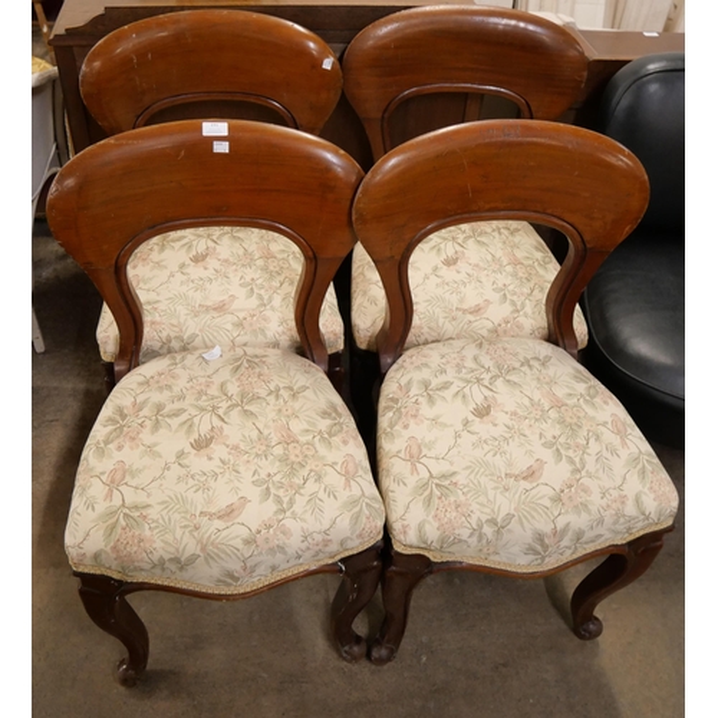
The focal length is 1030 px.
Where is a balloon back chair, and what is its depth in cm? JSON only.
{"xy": [216, 414], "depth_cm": 153.1}
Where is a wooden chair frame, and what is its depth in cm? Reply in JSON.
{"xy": [207, 194], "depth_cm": 148.0}
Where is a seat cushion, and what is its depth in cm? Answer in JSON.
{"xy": [221, 474], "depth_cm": 146.0}
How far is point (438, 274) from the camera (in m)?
1.788
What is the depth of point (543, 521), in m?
1.463
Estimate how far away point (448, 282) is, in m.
1.775
